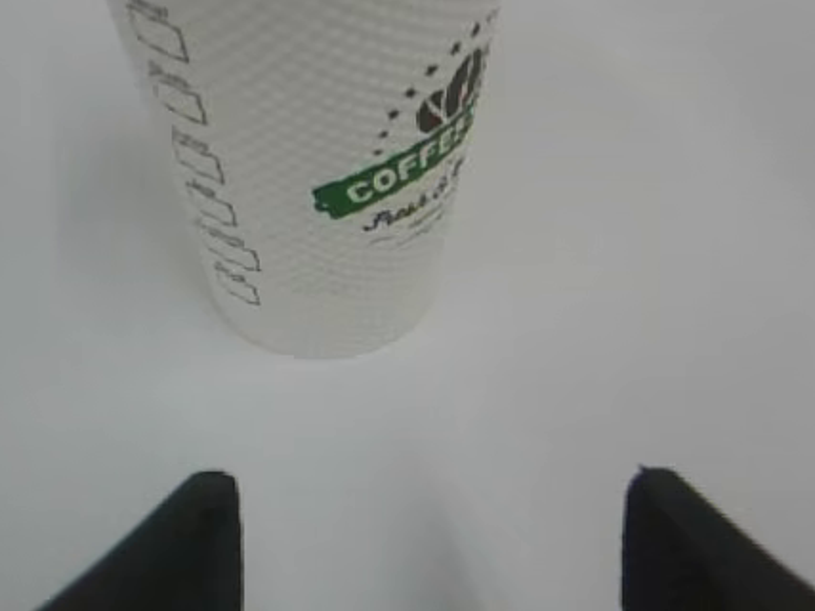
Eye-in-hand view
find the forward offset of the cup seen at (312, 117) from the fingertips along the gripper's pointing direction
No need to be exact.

0.06 m

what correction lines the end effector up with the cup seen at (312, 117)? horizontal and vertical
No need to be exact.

left: 0.02 m, then up: 0.04 m

